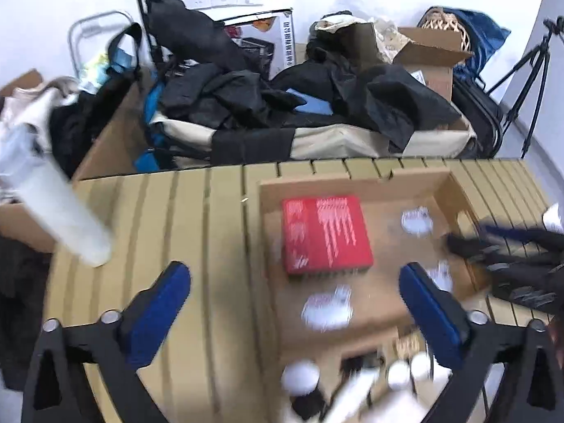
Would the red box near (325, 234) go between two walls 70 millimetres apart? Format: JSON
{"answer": false}

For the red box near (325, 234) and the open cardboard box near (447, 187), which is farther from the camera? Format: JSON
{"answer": "open cardboard box"}

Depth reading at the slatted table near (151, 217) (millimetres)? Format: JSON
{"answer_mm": 345}

